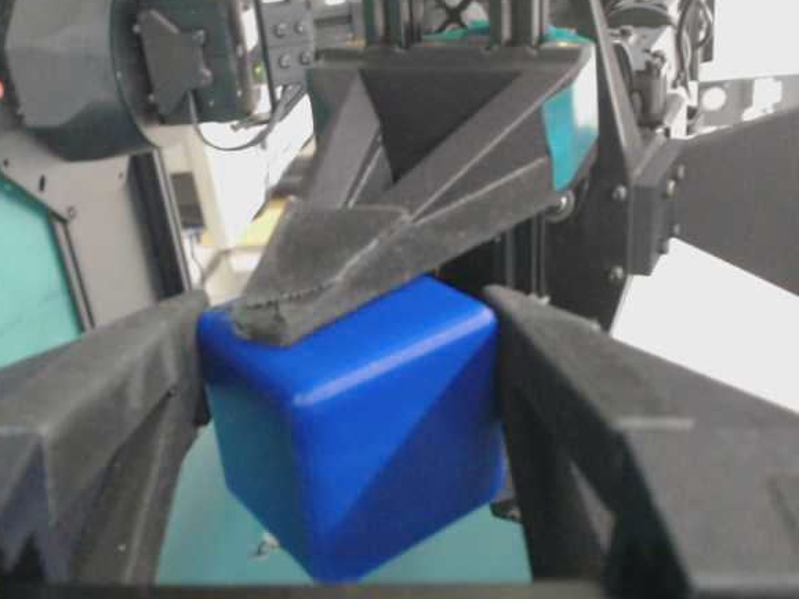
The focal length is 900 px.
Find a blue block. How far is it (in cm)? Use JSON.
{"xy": [359, 432], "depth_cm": 13.8}
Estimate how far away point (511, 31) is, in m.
0.19
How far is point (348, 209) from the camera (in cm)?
15.9
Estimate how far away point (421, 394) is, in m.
0.14
